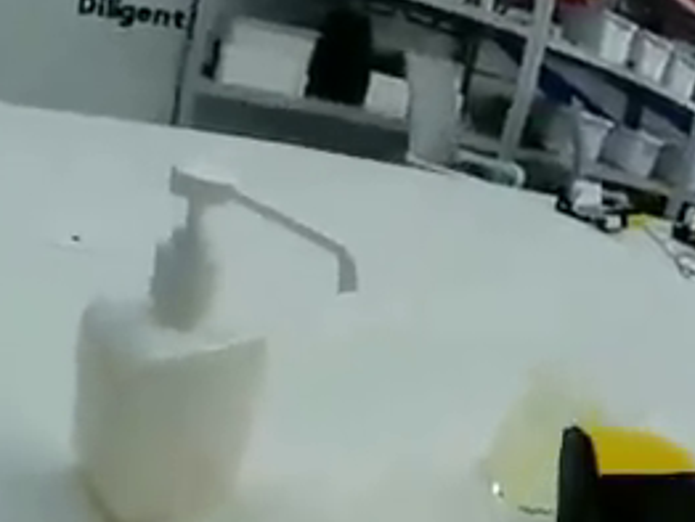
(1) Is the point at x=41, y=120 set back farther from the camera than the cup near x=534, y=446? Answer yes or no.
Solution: Yes
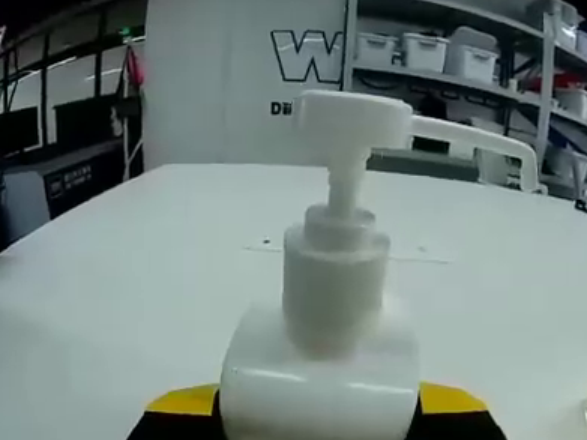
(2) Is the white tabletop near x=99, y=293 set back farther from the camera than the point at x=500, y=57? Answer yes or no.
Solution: No
